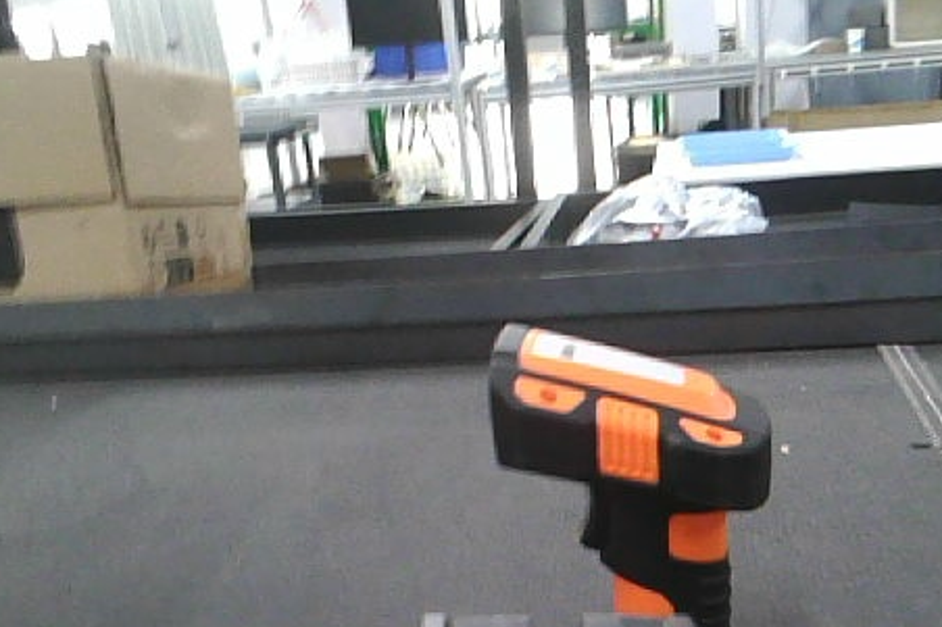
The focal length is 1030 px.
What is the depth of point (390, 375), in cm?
92.7
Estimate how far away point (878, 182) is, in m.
1.871
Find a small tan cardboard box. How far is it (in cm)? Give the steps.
Pixel: (109, 159)
Edge pixels: (60, 61), (70, 296)
Apparent size = √((70 - 60)² + (296 - 61)²) = 235 px
Physical size ≈ 21.6 cm
Depth = focal length × physical size / apparent size = 1030 × 21.6 / 235 = 94.7 cm
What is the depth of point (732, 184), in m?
1.926
